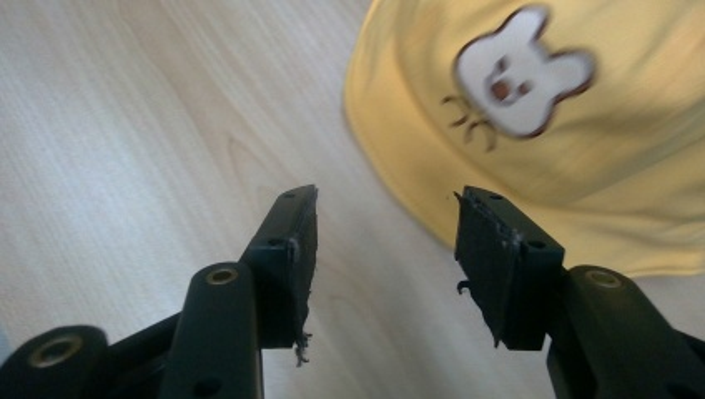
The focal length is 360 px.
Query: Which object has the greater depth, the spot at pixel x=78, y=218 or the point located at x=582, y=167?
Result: spot at pixel x=78, y=218
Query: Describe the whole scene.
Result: Two dark gripper jaws with worn, ragged inner pads reach in from the bottom of the frame. Below them is a light surface with a wood-grain pattern. A yellow fabric item with a curved edge and a white animal face outlined in brown fills the upper right.
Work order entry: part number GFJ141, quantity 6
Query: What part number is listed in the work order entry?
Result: GFJ141
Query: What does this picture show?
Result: A black two-fingered gripper is held open over a pale wood-grain surface, next to a yellow fabric item with an animal face on it.
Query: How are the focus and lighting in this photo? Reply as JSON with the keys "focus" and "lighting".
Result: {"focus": "somewhat soft or blurry", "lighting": "bright enough to see clearly, with a pale glare on the left side"}
